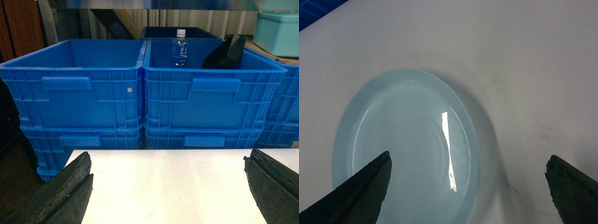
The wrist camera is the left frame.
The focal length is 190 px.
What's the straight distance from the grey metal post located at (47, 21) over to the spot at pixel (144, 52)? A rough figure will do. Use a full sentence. Taking depth into account, the grey metal post located at (47, 21) and the spot at pixel (144, 52) are 0.39 m apart.
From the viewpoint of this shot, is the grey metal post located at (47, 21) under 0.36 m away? No
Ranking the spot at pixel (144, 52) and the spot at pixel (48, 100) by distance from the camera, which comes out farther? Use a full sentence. Of the two, the spot at pixel (144, 52) and the spot at pixel (48, 100), the farther is the spot at pixel (144, 52).
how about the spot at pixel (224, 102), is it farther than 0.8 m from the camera No
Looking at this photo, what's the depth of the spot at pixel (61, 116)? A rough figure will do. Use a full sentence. From the lens, the spot at pixel (61, 116) is about 0.45 m away.
